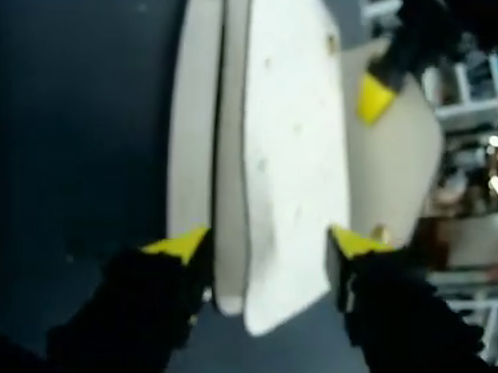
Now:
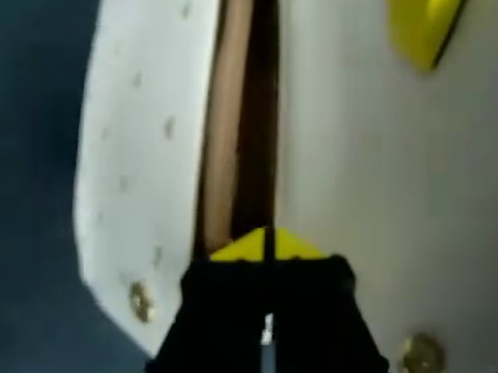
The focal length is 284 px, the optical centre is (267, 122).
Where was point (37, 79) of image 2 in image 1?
[146, 62]
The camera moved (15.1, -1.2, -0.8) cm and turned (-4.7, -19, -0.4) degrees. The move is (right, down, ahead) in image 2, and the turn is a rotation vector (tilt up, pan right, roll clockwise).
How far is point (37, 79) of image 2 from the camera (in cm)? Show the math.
Same point in image 1: (146, 62)
Lens distortion: too large to triangulate
Depth ≈ 15.5 cm
